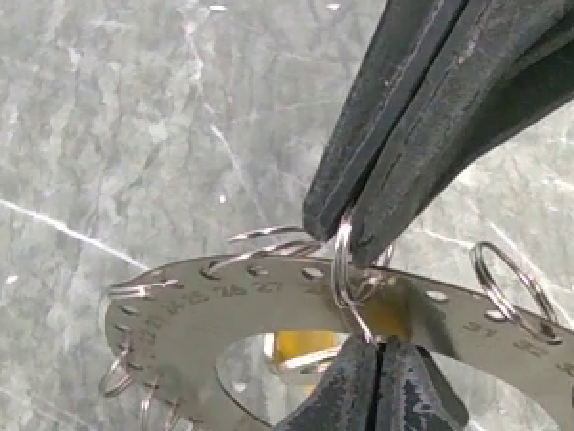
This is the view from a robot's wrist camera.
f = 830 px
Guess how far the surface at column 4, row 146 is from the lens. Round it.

18 inches

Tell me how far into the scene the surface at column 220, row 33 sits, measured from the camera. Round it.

19 inches

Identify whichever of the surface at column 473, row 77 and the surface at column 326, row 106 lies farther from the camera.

the surface at column 326, row 106

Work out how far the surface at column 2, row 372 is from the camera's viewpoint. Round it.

16 inches

